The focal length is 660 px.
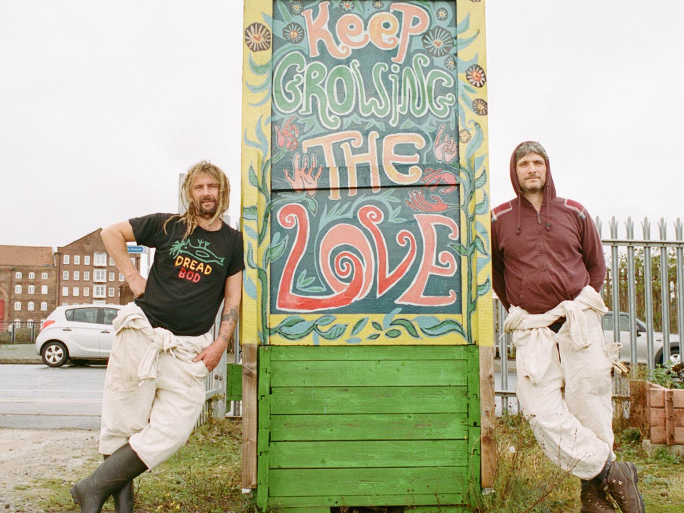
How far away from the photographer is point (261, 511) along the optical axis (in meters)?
3.42

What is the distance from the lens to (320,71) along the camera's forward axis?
3.74 meters

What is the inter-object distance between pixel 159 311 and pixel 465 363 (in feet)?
5.25

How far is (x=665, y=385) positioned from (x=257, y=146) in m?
4.18

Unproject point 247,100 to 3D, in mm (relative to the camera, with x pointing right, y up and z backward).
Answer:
(-518, 857, -3683)

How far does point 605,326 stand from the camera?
7653 mm

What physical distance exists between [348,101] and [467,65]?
2.29ft

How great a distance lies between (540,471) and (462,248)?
168 cm

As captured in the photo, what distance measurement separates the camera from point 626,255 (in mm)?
6632

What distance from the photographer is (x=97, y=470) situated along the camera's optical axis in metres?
3.30

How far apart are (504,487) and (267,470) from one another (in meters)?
1.26

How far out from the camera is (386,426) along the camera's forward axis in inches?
136

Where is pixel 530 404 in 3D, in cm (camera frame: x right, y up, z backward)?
(96, -75, -333)

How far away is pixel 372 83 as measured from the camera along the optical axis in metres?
3.73

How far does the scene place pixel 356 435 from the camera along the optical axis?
3.45 meters

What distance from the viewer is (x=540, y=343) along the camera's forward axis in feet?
11.0

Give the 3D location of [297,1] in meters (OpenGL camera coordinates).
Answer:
(-0.25, 1.45, -3.79)

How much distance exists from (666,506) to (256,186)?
2.98 metres
